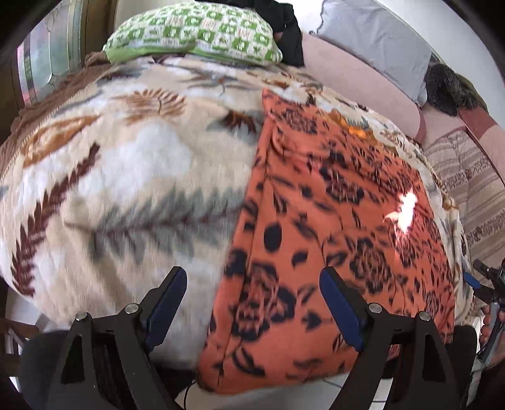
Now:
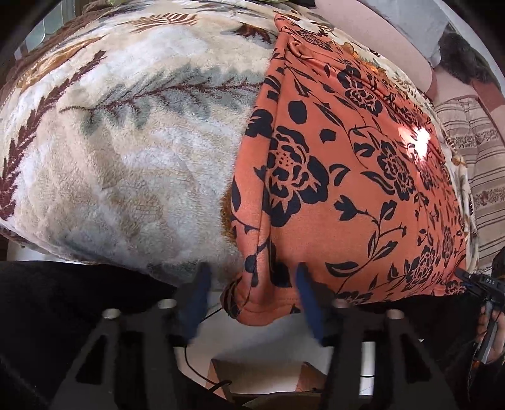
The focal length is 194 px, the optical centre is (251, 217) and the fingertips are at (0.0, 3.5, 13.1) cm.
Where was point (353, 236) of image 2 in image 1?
[318, 340]
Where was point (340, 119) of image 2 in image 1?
[315, 231]
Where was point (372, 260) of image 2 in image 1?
[338, 354]
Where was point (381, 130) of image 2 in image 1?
[360, 222]
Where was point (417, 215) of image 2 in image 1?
[390, 302]
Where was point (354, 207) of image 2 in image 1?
[320, 317]
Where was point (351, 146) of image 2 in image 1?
[323, 260]
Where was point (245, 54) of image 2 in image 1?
[228, 162]
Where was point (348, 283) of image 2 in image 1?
[315, 371]
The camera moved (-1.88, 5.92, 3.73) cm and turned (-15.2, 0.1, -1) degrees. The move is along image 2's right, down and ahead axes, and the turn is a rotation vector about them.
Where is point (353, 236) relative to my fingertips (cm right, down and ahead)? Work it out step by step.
In image 1: (318, 340)
Lens distortion: noticeable, but triangulation still works here
Without the rotation = (318, 340) rotated by (15.2, -0.1, 1) degrees = (308, 278)
Disparity in x = 308 - 353 = -45 px
Pixels from centre = 308 - 251 = 57 px
Depth = (focal length × move right - pixels from centre × move ahead) / disparity = (194 × (-1.88) - 57 × 3.73) / (-45) = (-364.72 - 212.61) / (-45) = -577.33 / (-45) = 12.8 cm
Right of the camera ≈ 7.5 cm
Down from the camera ≈ 1.4 cm
Offset = (right, down, depth) - fingertips = (7.5, 1.4, 12.8) - (0.0, 3.5, 13.1) = (7.5, -2.1, -0.3) cm
Is that point where the fingertips would close? no
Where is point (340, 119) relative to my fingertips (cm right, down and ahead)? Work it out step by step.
In image 1: (315, 231)
Lens distortion: too large to triangulate
Depth ≈ 15.6 cm
Right of the camera ≈ 8.6 cm
Down from the camera ≈ -9.4 cm
Offset = (right, down, depth) - fingertips = (8.6, -9.4, 15.6) - (0.0, 3.5, 13.1) = (8.6, -12.9, 2.5) cm
Is that point where the fingertips would close? no
